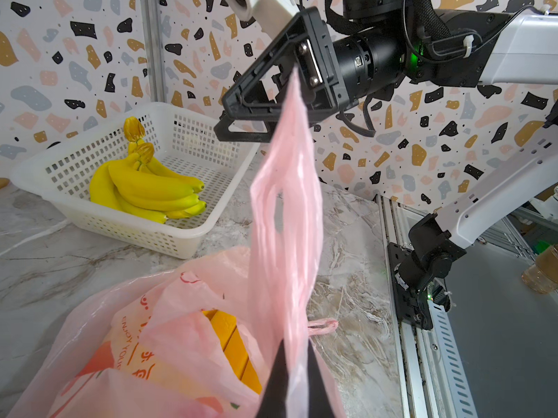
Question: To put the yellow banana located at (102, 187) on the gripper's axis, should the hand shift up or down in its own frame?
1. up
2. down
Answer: 2. down

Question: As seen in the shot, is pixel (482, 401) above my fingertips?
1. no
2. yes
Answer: 1. no

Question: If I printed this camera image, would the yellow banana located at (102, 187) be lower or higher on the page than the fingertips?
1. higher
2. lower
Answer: 1. higher

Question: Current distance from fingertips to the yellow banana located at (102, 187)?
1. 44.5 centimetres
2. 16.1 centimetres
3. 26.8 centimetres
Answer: 1. 44.5 centimetres

